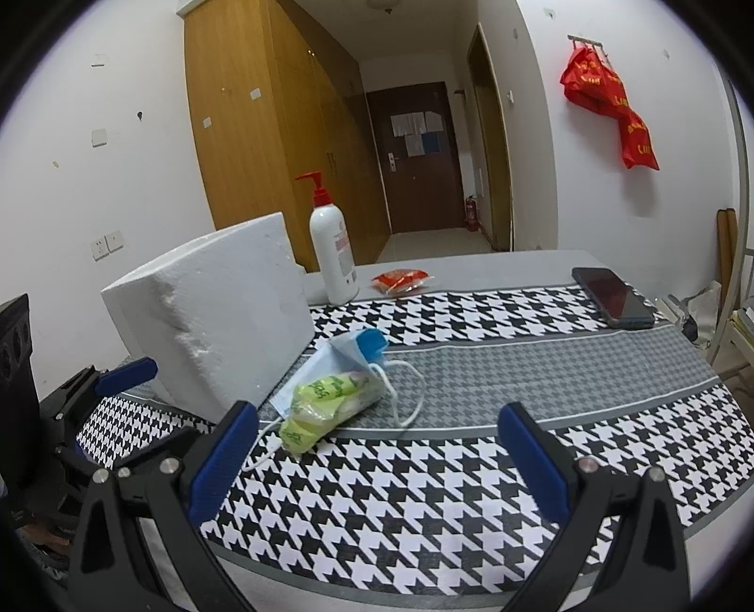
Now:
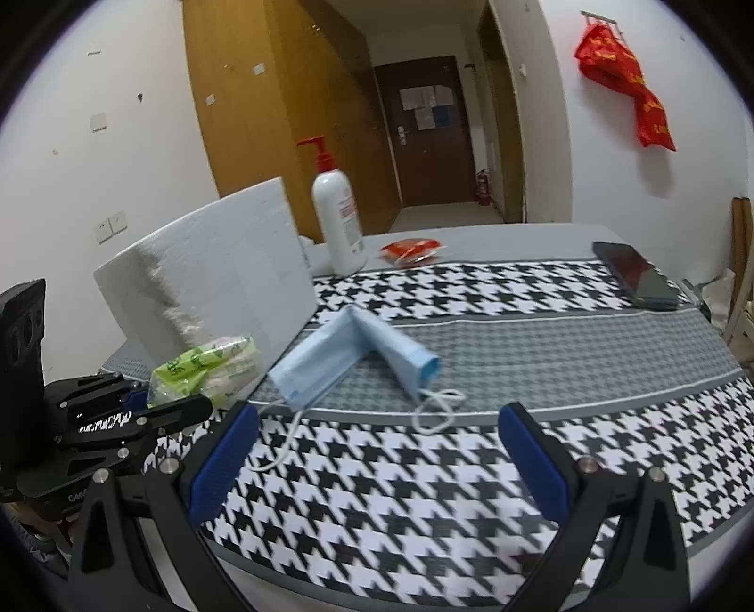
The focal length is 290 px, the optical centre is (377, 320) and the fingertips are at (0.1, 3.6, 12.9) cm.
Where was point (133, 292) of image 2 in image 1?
[145, 315]
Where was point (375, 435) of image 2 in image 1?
[370, 448]
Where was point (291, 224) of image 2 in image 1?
[292, 257]
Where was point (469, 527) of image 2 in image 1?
[457, 525]
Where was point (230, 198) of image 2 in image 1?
[237, 231]
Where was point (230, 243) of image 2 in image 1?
[237, 275]
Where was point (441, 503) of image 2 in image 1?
[431, 505]
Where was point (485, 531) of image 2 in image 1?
[472, 528]
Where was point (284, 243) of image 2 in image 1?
[286, 275]
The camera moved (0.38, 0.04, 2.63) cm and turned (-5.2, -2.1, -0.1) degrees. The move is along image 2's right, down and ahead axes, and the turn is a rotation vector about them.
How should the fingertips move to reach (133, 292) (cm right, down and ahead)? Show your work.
In image 1: (145, 315)
Lens distortion: too large to triangulate
Estimated depth ≈ 16.4 cm
Right of the camera ≈ -18.9 cm
Down from the camera ≈ -2.2 cm
Offset = (right, down, depth) - fingertips = (-18.9, -2.2, 16.4) - (0.1, 3.6, 12.9) = (-19.0, -5.8, 3.5) cm
Between the fingers? no
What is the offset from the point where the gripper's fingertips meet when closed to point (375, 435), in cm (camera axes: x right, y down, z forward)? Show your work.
In image 1: (370, 448)
Lens distortion: too large to triangulate
Estimated depth ≈ 18.4 cm
Right of the camera ≈ -0.1 cm
Down from the camera ≈ 7.7 cm
Offset = (right, down, depth) - fingertips = (-0.1, 7.7, 18.4) - (0.1, 3.6, 12.9) = (-0.2, 4.1, 5.5) cm
Between the fingers? no
